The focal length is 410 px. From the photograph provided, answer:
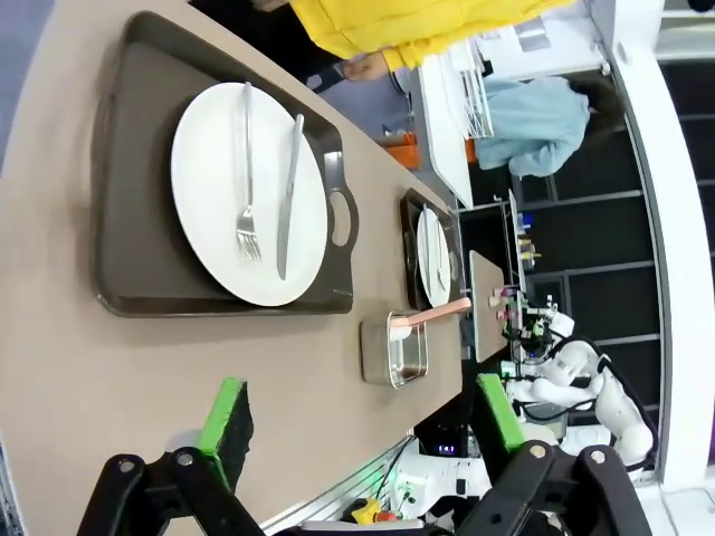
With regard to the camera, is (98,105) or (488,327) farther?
(488,327)

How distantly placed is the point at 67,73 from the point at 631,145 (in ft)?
16.550

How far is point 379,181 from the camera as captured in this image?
0.796m

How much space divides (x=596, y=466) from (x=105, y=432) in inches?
12.69

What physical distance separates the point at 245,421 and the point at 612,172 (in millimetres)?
4949

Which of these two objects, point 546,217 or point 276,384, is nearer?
point 276,384

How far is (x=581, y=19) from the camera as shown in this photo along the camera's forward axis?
3484 mm

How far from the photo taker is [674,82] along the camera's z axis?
10.445 feet

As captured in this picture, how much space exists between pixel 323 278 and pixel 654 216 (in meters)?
4.276

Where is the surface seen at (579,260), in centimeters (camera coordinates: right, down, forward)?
(254.9, -15.5, 415.7)

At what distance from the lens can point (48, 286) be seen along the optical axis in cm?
23.7

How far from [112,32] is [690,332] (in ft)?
14.923

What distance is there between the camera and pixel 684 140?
3.057m

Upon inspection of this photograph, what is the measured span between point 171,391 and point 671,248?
4.361 meters

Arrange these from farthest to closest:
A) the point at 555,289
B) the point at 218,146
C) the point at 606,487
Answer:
1. the point at 555,289
2. the point at 218,146
3. the point at 606,487

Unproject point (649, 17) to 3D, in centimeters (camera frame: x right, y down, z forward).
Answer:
(294.2, -257.6, 267.0)

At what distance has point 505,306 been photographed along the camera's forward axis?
2.621 meters

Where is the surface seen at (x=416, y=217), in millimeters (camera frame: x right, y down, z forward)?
(140, -133, 934)

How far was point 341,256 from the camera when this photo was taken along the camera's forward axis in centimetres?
59.4

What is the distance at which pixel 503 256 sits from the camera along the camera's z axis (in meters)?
4.672

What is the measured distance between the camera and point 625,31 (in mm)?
2996

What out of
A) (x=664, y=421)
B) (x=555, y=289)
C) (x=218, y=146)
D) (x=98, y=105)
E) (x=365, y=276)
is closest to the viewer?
(x=98, y=105)

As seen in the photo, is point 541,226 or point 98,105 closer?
point 98,105
